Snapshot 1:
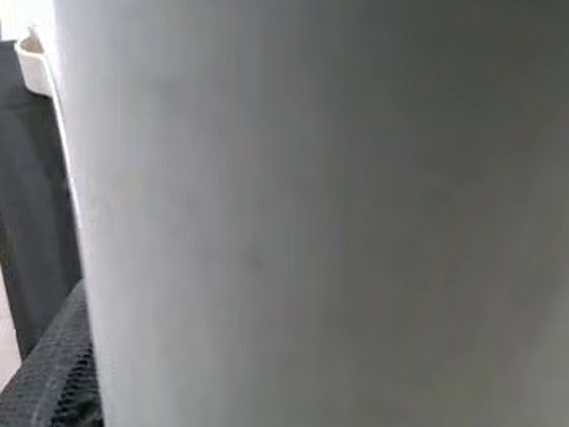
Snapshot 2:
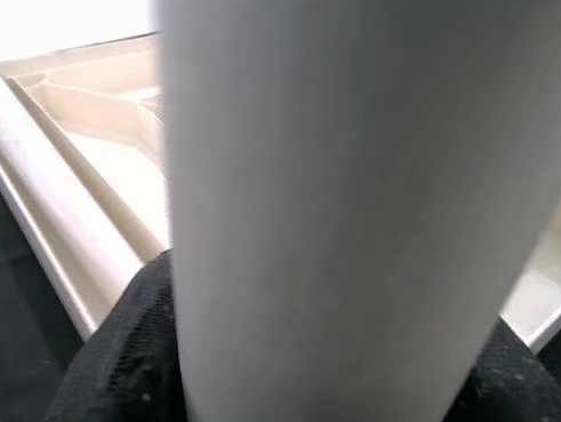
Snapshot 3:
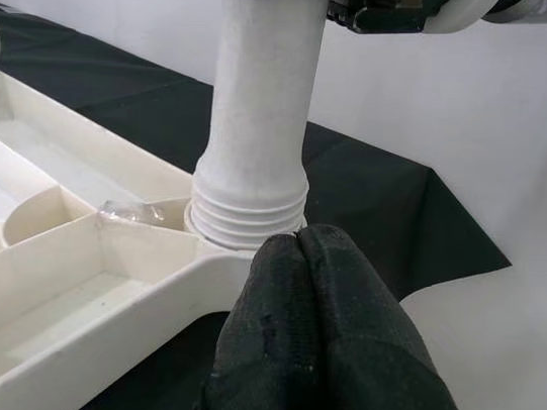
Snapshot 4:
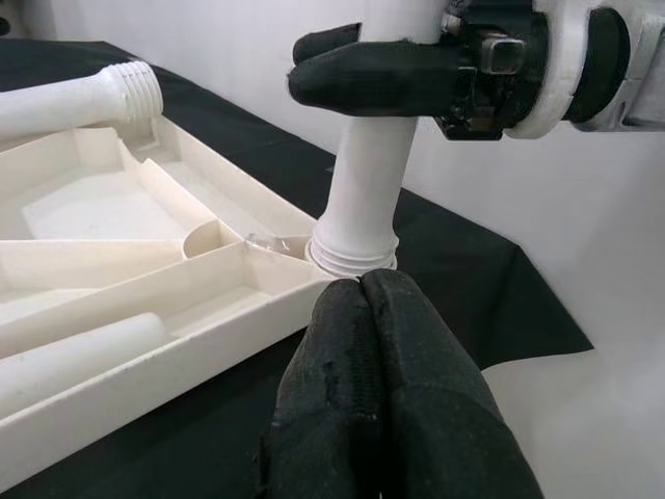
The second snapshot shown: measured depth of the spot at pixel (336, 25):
4 centimeters
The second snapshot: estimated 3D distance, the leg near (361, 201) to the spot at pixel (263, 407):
3 centimeters
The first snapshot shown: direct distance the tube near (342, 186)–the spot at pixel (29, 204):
41 centimeters
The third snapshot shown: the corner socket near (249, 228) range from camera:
17 centimeters
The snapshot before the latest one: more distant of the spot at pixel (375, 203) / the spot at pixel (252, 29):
the spot at pixel (375, 203)
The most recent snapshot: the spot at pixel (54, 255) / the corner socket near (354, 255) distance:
17 centimeters
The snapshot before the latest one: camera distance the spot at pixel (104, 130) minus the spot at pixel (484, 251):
-10 centimeters
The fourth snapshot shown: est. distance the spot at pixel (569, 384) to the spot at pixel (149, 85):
50 centimeters
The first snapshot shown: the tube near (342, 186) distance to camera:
5 centimeters
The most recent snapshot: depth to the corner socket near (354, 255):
24 centimeters
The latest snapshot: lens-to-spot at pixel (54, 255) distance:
24 centimeters
